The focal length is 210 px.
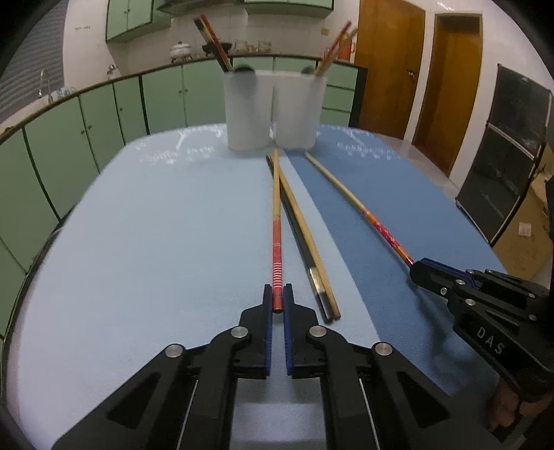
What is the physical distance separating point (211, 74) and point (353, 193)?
1.912 meters

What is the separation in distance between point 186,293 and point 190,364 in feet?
0.264

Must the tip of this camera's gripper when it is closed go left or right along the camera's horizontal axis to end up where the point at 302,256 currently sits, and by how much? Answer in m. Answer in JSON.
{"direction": "right", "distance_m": 0.020}

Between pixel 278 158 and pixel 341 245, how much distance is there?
0.171 meters

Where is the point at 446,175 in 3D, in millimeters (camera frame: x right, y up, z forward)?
(1772, 627, 1619)

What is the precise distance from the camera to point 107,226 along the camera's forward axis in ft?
0.573

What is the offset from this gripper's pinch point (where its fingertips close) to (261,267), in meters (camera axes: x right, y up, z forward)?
(-0.011, 0.011, 0.024)

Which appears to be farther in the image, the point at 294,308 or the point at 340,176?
the point at 340,176

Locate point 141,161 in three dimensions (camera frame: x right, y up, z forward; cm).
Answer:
(-22.0, 12.1, 28.0)

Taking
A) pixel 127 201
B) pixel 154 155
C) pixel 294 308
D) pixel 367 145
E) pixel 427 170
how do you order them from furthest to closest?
pixel 427 170 → pixel 367 145 → pixel 154 155 → pixel 127 201 → pixel 294 308

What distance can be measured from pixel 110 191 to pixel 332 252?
28.7cm

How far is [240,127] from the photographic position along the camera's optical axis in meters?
0.276

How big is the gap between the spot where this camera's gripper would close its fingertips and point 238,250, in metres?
0.051

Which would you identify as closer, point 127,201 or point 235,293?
point 235,293

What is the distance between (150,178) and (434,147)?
112.07 inches

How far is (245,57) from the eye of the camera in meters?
1.305

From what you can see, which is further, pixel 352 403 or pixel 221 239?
pixel 221 239

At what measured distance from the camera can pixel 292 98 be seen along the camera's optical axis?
0.838 feet

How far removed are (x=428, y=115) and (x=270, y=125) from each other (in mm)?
2776

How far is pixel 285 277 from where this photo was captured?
149 millimetres

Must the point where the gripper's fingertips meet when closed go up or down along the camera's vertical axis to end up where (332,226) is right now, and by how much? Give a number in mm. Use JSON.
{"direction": "up", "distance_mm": 43}

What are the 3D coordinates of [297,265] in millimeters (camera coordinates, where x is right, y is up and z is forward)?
(15, -22, 158)

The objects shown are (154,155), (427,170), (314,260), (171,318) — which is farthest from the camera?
(427,170)

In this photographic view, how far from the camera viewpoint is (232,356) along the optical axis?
6.3 cm

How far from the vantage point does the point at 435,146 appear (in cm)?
187.5

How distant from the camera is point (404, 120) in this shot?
6.843ft

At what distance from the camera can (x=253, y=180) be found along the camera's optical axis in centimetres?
23.9
